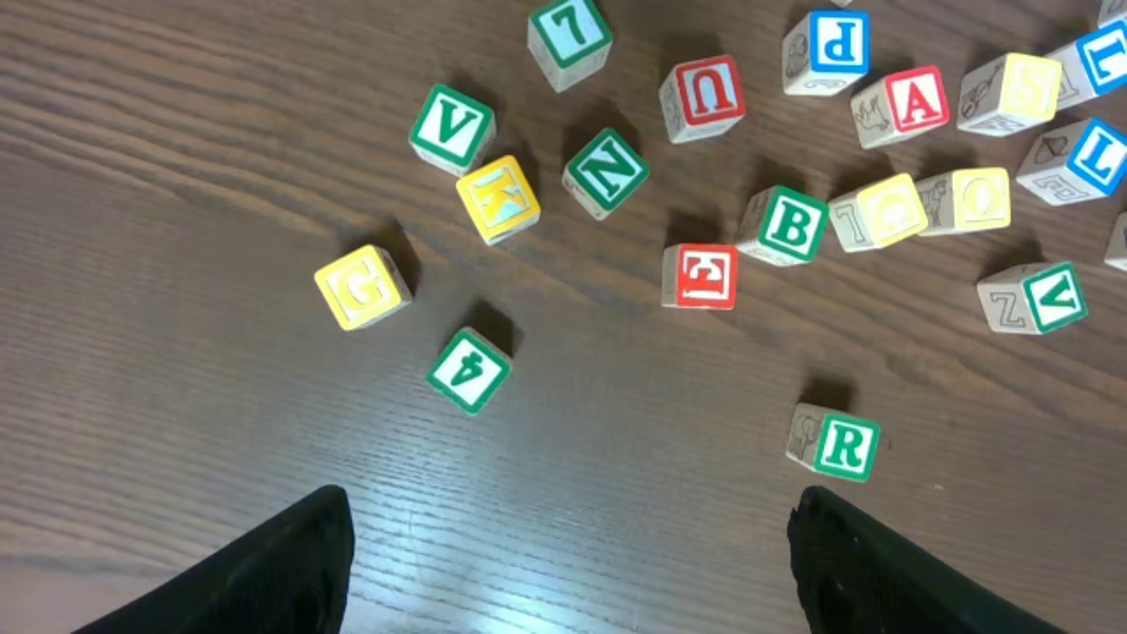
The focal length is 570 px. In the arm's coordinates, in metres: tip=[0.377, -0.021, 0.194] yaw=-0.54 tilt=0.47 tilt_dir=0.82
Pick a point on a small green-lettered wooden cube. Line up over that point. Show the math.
Small green-lettered wooden cube: at (471, 370)
Going straight down, the gripper lands at: (524, 382)
Gap right in the picture ≈ -0.025 m
Gap up in the picture ≈ 0.009 m
Picture right, in the arm's axes = (cos(yaw), sin(yaw)) = (cos(-0.54), sin(-0.54)) = (0.858, -0.514)
Picture up, in the arm's axes = (-sin(yaw), cos(yaw)) = (0.514, 0.858)
Move = gap right * picture right + gap up * picture up = -0.025 * (0.858, -0.514) + 0.009 * (0.514, 0.858) = (-0.017, 0.021) m
Target = tip + move = (0.377, -0.021) + (-0.017, 0.021) = (0.360, 0.000) m
Length of the move = sqrt((-0.017)^2 + 0.021^2) = 0.027 m
Lined up to begin with (within 0.02 m)? 0.027 >= 0.02, so no
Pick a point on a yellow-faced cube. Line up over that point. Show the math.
Yellow-faced cube: at (495, 191)
Going straight down, the gripper lands at: (524, 382)
Gap right in the picture ≈ -0.015 m
Gap up in the picture ≈ 0.091 m
Picture right, in the arm's axes = (cos(yaw), sin(yaw)) = (cos(-0.54), sin(-0.54)) = (0.858, -0.514)
Picture up, in the arm's axes = (-sin(yaw), cos(yaw)) = (0.514, 0.858)
Move = gap right * picture right + gap up * picture up = -0.015 * (0.858, -0.514) + 0.091 * (0.514, 0.858) = (0.034, 0.086) m
Target = tip + move = (0.377, -0.021) + (0.034, 0.086) = (0.411, 0.065) m
Length of the move = sqrt(0.034^2 + 0.086^2) = 0.092 m
Lined up to begin with (within 0.02 m)? 0.092 >= 0.02, so no
